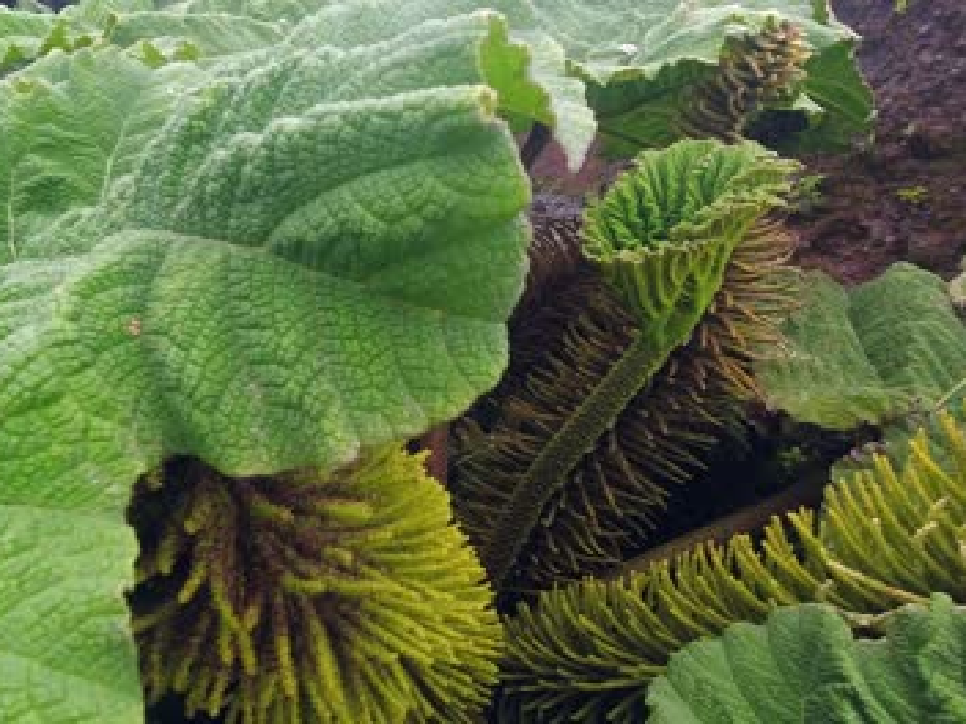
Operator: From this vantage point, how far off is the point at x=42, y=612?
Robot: Depth: 136 cm.
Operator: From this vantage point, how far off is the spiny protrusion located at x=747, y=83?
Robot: Depth: 213 cm.
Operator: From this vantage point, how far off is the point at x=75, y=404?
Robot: Depth: 143 cm.
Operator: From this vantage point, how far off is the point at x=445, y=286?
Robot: Depth: 144 cm.
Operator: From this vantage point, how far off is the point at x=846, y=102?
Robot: Depth: 237 cm.
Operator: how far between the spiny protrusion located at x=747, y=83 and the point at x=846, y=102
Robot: Around 31 cm, point to point.
